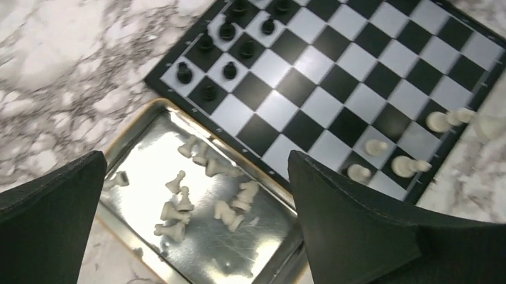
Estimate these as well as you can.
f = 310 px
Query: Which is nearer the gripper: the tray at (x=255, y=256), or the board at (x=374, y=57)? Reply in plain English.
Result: Closest is the tray.
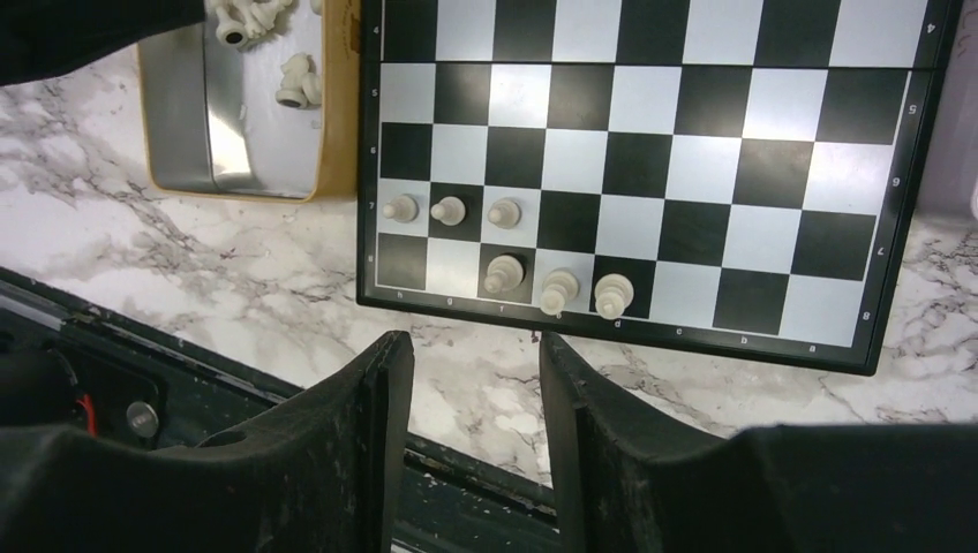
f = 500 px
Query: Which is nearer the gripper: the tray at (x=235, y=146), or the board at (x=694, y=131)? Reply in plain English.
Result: Closest is the board.
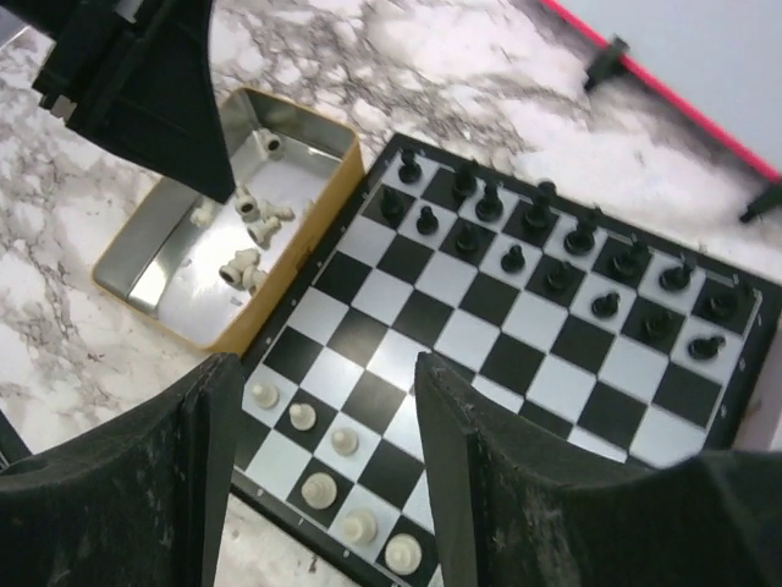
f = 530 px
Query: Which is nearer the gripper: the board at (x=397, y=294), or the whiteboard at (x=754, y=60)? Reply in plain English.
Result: Closest is the board.
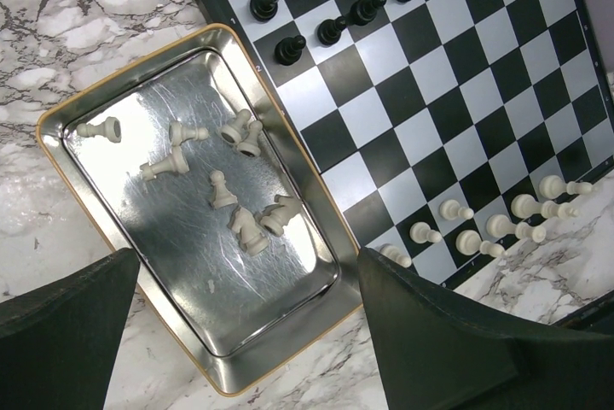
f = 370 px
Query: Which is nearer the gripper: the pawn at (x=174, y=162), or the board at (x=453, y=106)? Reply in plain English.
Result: Closest is the pawn.
